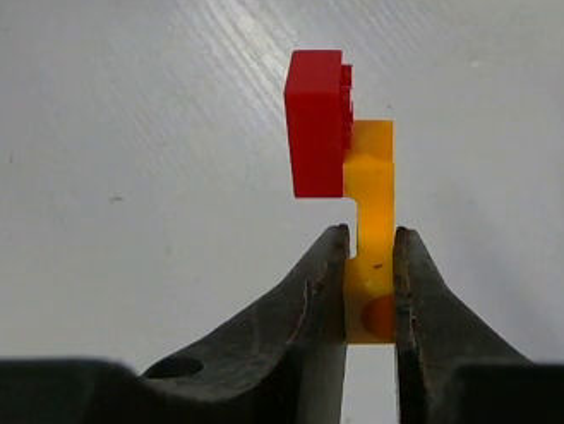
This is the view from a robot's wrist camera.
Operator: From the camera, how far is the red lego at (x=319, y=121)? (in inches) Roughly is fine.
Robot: 5 in.
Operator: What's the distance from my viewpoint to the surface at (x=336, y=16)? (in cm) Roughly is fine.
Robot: 28 cm.
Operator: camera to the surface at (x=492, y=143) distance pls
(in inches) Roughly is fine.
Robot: 10 in.
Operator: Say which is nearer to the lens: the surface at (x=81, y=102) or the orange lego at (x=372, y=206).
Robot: The orange lego at (x=372, y=206).
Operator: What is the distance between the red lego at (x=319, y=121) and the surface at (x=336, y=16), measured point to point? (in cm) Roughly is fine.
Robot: 17 cm.
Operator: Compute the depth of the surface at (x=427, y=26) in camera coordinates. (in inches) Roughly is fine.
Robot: 10 in.
